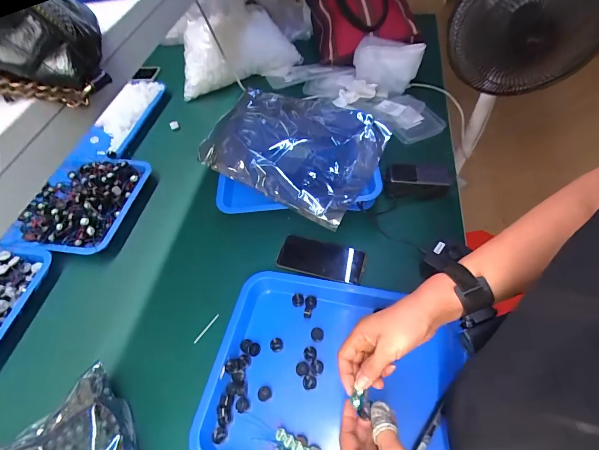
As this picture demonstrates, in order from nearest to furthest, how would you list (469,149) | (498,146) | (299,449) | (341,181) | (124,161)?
(299,449) < (341,181) < (124,161) < (469,149) < (498,146)

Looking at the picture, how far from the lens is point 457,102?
886mm

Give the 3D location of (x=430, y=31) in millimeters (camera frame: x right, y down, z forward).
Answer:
(357, -528, 895)

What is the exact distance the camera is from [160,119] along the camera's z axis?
2.730 feet

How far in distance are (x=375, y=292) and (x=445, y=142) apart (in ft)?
1.427

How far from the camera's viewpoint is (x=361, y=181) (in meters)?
0.655

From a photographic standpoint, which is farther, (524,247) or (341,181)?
(341,181)

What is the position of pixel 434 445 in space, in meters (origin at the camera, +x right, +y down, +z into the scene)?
(0.182, 0.296, 0.443)

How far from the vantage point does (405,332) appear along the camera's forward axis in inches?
14.48

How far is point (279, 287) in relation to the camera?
0.602m

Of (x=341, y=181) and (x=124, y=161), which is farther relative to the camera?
(x=124, y=161)

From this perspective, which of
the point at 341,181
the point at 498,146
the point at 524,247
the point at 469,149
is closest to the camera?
the point at 524,247

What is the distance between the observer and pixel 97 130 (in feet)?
2.890

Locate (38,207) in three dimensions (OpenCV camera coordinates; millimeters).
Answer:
(-553, -37, 724)

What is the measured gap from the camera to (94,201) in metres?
0.707

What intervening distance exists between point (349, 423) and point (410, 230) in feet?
1.270

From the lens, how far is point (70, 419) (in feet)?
1.589

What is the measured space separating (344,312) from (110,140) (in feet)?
2.337

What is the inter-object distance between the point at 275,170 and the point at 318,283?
23.6 cm

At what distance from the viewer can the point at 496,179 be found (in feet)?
4.986

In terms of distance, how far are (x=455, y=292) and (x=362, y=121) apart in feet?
1.390

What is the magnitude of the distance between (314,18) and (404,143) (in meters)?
0.399

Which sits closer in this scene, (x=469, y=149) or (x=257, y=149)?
(x=257, y=149)
